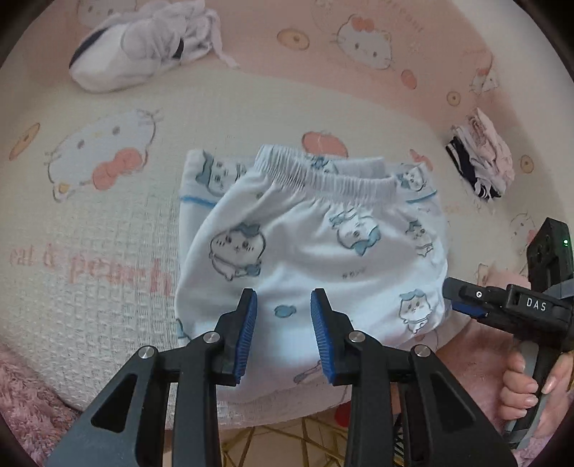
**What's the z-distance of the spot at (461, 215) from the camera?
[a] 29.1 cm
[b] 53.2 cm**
a

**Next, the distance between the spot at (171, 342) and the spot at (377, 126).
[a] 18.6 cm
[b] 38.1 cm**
b

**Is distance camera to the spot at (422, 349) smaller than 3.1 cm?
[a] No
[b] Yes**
a

